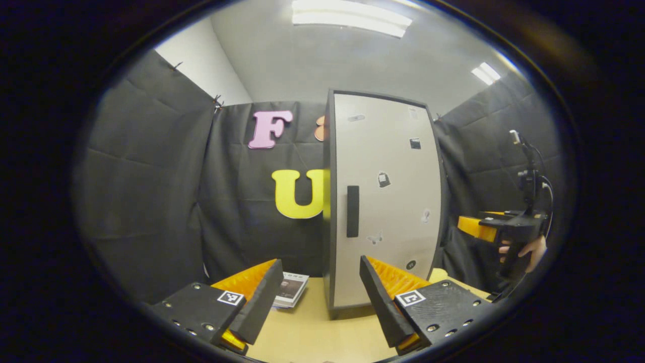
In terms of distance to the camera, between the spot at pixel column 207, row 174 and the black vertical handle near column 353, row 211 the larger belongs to the spot at pixel column 207, row 174.
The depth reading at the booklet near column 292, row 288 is 55.8 cm.
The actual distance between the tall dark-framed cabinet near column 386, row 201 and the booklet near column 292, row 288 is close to 57.4 cm.
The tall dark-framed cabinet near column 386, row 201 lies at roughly 42.4 cm from the camera.
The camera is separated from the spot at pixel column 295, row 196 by 90.4 cm.
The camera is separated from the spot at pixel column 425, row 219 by 42.5 cm.
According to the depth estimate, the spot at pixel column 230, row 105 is 101.5 cm from the camera.
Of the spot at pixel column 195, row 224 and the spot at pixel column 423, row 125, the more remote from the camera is the spot at pixel column 195, row 224.
